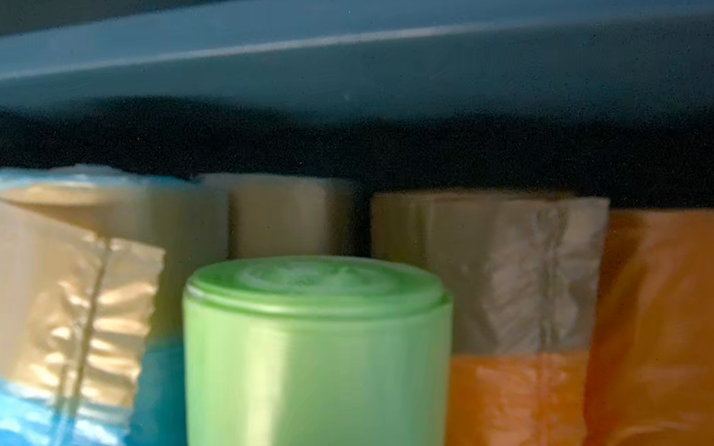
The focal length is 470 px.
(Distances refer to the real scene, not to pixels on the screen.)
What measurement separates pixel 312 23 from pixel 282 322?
0.130ft

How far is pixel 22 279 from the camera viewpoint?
2.68 inches

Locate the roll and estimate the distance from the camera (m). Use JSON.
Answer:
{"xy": [314, 417], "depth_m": 0.064}

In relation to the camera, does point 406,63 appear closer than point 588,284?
Yes

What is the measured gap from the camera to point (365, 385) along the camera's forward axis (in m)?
0.066

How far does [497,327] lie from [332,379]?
41 mm

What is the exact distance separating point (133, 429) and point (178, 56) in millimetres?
56

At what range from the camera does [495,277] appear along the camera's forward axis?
93mm

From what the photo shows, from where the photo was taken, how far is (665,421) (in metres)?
0.091

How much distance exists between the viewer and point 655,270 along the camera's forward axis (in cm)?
9.4

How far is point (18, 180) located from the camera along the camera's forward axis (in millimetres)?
71

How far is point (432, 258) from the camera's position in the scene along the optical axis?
96 millimetres

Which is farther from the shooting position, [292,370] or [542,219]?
[542,219]

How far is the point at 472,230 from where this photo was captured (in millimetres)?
94

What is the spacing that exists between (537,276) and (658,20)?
4.4 centimetres

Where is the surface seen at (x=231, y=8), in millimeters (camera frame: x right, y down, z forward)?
(-20, -30, 74)

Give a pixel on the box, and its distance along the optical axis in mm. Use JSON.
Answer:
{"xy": [278, 67], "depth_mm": 79}

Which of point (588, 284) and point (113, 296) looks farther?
point (588, 284)

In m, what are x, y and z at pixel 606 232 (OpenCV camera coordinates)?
(0.047, 0.002, 0.098)
